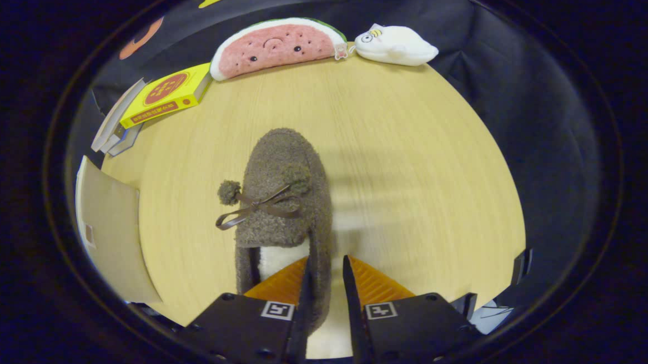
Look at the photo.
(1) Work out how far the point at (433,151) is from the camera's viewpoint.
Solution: 22.1 cm
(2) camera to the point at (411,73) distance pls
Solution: 30.7 cm
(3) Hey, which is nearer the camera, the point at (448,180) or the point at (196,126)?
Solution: the point at (448,180)
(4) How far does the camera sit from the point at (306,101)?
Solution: 25.9 cm
